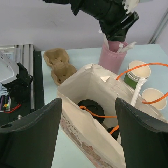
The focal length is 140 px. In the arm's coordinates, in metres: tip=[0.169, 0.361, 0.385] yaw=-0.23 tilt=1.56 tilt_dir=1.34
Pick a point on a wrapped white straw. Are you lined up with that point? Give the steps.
Wrapped white straw: pixel (137, 91)
Spot straight below the gripper: (75, 160)
Gap right in the image: about 0.114 m
Gap up in the image: about 0.085 m
Image right, in the arm's axes = (cos(yaw), sin(yaw)) = (cos(-0.23), sin(-0.23)) = (0.974, -0.228)
Image up, in the arm's axes = (-sin(yaw), cos(yaw)) = (0.228, 0.974)
Move = gap right * image right + gap up * image up = 0.114 * (0.974, -0.228) + 0.085 * (0.228, 0.974) = (0.130, 0.057) m
Target = tip + move = (0.169, 0.361) + (0.130, 0.057) = (0.299, 0.418) m
Length of the move = sqrt(0.130^2 + 0.057^2) = 0.142 m
Lined up (within 0.02 m)? 0.142 >= 0.02, so no
